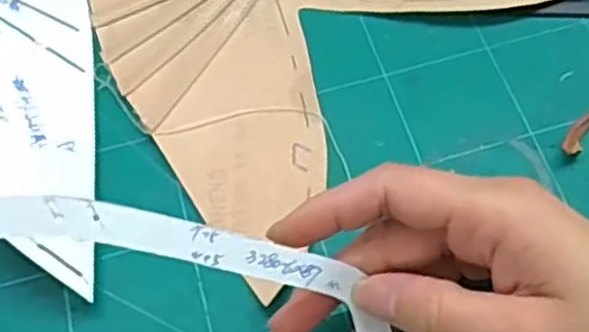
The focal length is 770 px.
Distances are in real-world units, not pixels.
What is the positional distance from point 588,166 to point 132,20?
0.220 metres

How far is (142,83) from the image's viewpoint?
352mm

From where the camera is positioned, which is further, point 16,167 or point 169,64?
point 169,64

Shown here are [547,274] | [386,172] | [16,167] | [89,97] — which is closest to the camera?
[547,274]

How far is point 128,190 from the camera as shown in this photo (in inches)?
12.85

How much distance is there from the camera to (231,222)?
315 millimetres

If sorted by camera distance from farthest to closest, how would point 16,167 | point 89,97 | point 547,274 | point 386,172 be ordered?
point 89,97 → point 16,167 → point 386,172 → point 547,274

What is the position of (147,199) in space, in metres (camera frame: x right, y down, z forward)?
(-0.060, 0.014, 0.325)

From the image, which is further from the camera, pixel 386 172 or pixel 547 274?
pixel 386 172

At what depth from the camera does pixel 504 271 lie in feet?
0.780

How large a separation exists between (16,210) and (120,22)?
16.4 cm

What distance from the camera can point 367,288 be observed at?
258 millimetres

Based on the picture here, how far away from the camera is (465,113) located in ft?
1.099

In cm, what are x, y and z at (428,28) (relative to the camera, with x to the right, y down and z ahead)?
(6.4, -6.5, 35.9)

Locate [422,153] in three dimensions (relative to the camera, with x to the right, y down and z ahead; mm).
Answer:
(55, -5, 326)

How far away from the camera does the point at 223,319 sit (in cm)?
29.8

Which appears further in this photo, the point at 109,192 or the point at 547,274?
the point at 109,192

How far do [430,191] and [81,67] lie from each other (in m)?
0.185

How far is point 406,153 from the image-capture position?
327 mm

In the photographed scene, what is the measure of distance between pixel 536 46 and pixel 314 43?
0.103m

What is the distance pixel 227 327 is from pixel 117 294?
46 millimetres

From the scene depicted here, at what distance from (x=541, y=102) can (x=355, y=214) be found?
127 mm

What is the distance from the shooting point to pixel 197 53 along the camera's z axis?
359 millimetres
